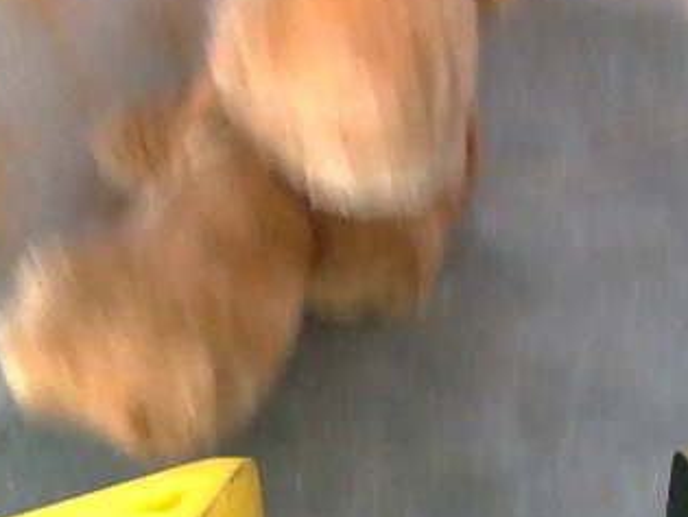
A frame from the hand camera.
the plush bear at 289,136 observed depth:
19.6 cm
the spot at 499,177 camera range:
37.6 cm
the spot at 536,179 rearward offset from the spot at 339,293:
6.3 cm
